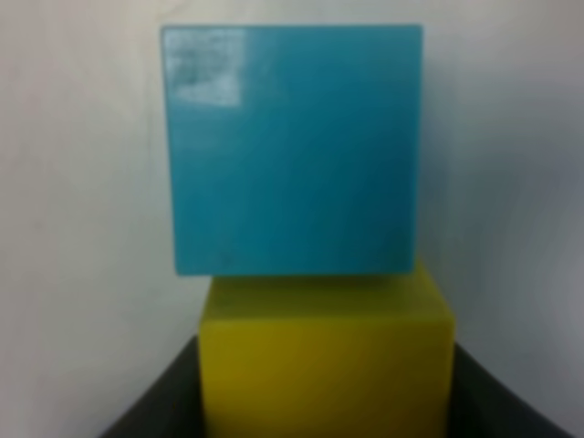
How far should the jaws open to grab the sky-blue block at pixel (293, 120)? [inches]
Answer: 1.6 inches.
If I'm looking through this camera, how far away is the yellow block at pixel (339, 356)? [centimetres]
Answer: 9.1 centimetres.
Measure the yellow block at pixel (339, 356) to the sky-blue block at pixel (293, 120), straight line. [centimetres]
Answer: 3.9 centimetres.
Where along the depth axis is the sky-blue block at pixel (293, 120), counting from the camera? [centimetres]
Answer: 9.0 centimetres.
